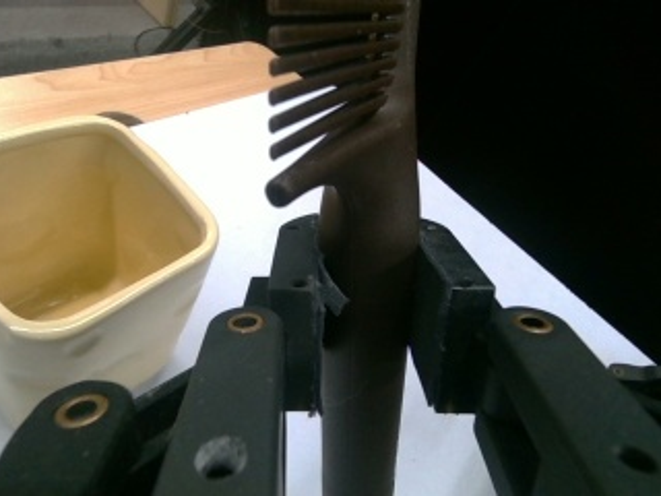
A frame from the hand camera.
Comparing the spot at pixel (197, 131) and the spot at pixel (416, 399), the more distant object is the spot at pixel (197, 131).
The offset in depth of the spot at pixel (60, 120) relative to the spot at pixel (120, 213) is -4 centimeters.
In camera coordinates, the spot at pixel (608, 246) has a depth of 90 centimeters.
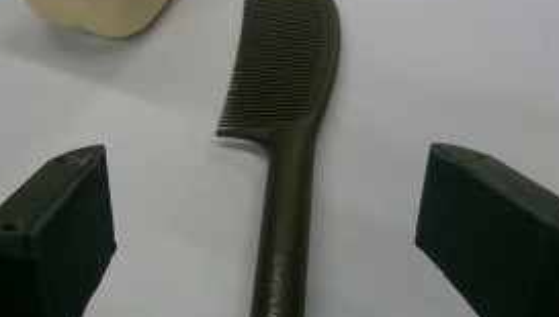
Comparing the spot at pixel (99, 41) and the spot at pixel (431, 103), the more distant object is the spot at pixel (99, 41).
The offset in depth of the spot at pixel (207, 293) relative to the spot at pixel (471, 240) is 8 centimeters.
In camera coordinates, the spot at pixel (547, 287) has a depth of 7 centimeters.
